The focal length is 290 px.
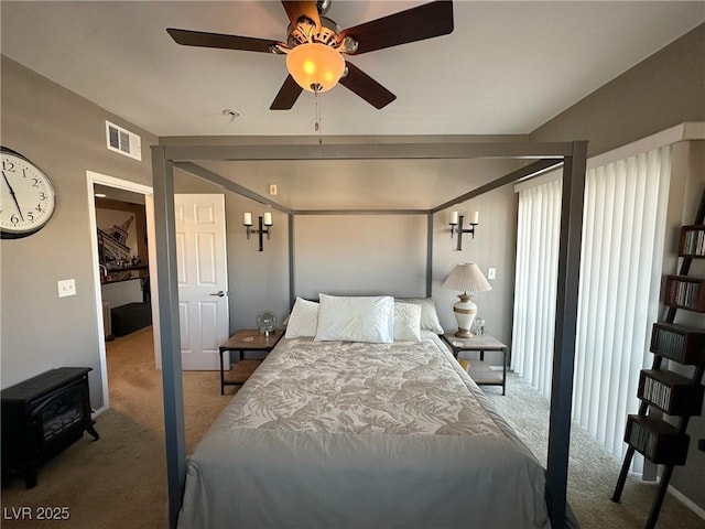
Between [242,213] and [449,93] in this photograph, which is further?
[242,213]

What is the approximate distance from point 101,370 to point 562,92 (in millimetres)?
4398

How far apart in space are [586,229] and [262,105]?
2776mm

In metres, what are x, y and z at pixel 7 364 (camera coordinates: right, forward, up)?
(-2.20, 1.87, -0.63)

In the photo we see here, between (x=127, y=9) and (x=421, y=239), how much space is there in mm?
2813

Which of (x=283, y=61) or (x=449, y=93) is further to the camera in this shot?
(x=449, y=93)

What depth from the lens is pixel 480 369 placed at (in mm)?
2902

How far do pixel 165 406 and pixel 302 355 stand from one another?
3.74 ft

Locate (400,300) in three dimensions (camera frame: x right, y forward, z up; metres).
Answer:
(0.50, 3.08, -0.38)

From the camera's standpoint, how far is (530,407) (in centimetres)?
262

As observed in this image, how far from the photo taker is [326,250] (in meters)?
3.33

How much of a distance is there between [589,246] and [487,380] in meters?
1.42

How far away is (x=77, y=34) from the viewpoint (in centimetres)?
166

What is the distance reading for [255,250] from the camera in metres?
3.37

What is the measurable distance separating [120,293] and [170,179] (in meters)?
5.26

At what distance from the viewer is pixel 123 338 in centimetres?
452

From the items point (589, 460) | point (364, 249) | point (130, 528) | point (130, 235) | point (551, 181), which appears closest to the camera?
point (130, 528)

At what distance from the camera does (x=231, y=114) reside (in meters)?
2.63

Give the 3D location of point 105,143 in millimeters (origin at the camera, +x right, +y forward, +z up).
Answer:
(-2143, 2547, 1045)

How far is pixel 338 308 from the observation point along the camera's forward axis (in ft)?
8.95

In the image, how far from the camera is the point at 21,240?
6.41 feet

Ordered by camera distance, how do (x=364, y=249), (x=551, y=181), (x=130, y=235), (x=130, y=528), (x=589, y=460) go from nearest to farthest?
(x=130, y=528)
(x=589, y=460)
(x=551, y=181)
(x=364, y=249)
(x=130, y=235)

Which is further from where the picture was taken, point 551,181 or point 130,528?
point 551,181
